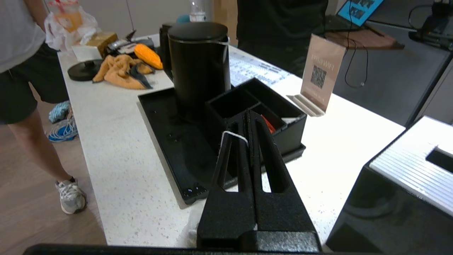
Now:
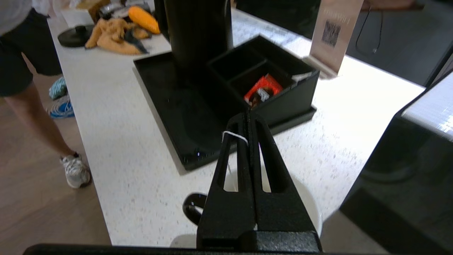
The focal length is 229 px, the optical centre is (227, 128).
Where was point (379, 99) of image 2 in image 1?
[363, 137]
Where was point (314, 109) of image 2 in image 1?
[303, 147]
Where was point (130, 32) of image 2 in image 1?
[135, 67]
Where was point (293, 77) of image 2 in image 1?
[283, 119]
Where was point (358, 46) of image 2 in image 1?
[347, 80]
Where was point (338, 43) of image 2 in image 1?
[325, 84]
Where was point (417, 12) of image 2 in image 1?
[399, 50]
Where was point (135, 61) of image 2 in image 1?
[139, 96]
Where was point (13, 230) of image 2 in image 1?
out of view
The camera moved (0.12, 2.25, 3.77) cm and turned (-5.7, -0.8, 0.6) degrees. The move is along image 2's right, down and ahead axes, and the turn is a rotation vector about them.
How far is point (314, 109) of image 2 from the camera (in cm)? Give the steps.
Same point in image 1: (303, 147)
Lens distortion: small
With the camera's turn undone = (303, 147) rotated by (5.7, 0.8, -0.6) degrees = (306, 123)
Disparity in y = 123 - 109 = 14 px
Pixels from centre = 123 - 128 = -5 px
Depth = (focal length * move down - pixels from centre * move ahead) / disparity = (229 * 2.25 - (-5) * 3.77) / 14 = (515.25 - (-18.85)) / 14 = 534.1 / 14 = 38.1 cm
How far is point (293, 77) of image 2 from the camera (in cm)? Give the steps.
Same point in image 1: (283, 119)
Lens distortion: small
With the camera's turn undone = (283, 119) rotated by (5.7, 0.8, -0.6) degrees = (287, 95)
Disparity in y = 95 - 77 = 18 px
Pixels from centre = 95 - 128 = -33 px
Depth = (focal length * move down - pixels from centre * move ahead) / disparity = (229 * 2.25 - (-33) * 3.77) / 18 = (515.25 - (-124.41)) / 18 = 639.66 / 18 = 35.5 cm
